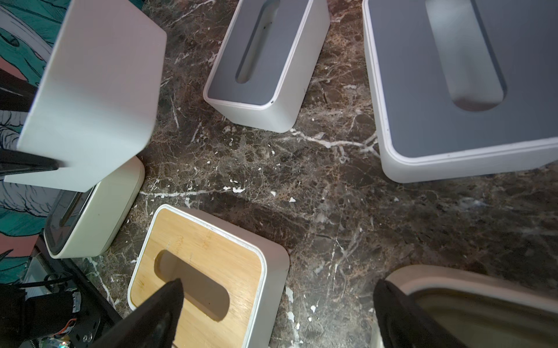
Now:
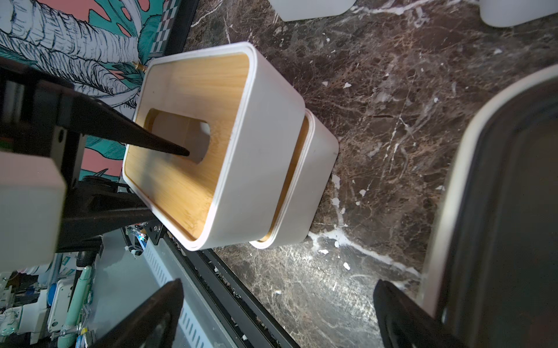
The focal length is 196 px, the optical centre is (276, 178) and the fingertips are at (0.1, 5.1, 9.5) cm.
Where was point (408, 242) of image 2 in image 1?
out of view
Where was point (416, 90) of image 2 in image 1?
[346, 217]
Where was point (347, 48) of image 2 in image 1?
[289, 165]
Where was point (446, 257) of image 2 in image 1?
out of view
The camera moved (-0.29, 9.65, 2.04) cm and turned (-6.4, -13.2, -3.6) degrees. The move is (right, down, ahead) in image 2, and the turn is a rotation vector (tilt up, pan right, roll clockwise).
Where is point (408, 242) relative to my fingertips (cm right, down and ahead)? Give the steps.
Same point in image 1: out of view, so can't triangulate
Estimated depth: about 15.9 cm
Right of the camera: about 10.7 cm
Down from the camera: about 4.9 cm
From the fingertips = (right, down, depth) - fingertips = (10.7, 4.9, 15.9) - (0.1, 5.1, 9.5) = (10.6, -0.2, 6.4) cm
Between the fingers? no
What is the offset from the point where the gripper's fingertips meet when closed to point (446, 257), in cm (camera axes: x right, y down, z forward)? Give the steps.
Same point in image 1: out of view, so can't triangulate
Estimated depth: about 9.2 cm
Right of the camera: about 8.0 cm
Down from the camera: about 3.5 cm
From the fingertips = (right, down, depth) - fingertips = (8.0, 3.5, 9.2) - (0.1, 5.1, 9.5) = (7.9, -1.6, -0.3) cm
Between the fingers? no
